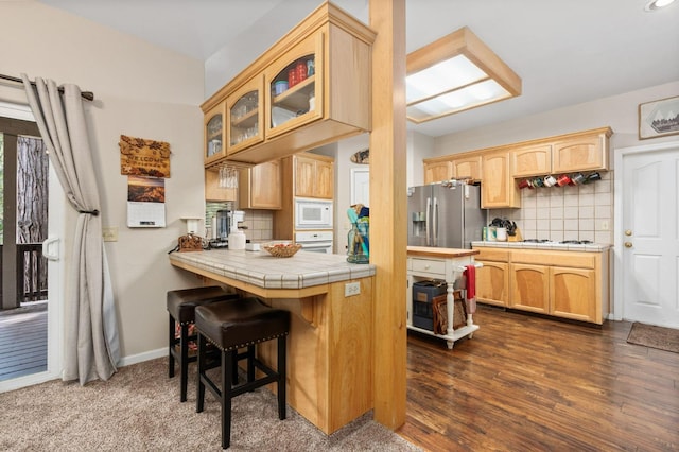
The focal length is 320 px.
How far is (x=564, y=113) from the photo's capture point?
4.12 meters

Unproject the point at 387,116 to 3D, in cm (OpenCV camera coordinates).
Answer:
(26, -60, 175)

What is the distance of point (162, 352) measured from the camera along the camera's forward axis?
271 cm

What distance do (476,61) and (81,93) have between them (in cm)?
296

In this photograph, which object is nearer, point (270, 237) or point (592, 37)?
point (592, 37)

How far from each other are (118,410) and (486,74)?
3.57 metres

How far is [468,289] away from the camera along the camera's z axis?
9.70ft

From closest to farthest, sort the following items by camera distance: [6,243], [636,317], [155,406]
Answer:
[155,406] → [6,243] → [636,317]

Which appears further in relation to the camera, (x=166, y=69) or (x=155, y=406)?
(x=166, y=69)

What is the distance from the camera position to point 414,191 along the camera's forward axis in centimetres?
462

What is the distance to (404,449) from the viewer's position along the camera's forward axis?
1.57 metres

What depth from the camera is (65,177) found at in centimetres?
221

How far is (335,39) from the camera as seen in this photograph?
65.1 inches

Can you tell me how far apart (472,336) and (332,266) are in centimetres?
211

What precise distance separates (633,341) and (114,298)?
459cm

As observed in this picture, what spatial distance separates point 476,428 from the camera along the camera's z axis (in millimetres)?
1739

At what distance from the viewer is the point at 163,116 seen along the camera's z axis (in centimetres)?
272

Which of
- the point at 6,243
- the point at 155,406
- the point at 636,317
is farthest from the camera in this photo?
the point at 636,317

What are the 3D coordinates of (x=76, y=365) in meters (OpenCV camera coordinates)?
(-1.82, 0.97, 2.23)

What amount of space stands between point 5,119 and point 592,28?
4.37 meters

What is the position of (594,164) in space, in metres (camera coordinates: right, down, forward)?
(2.91, -0.70, 3.66)

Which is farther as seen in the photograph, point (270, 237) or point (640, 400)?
point (270, 237)

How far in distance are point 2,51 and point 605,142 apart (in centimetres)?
541
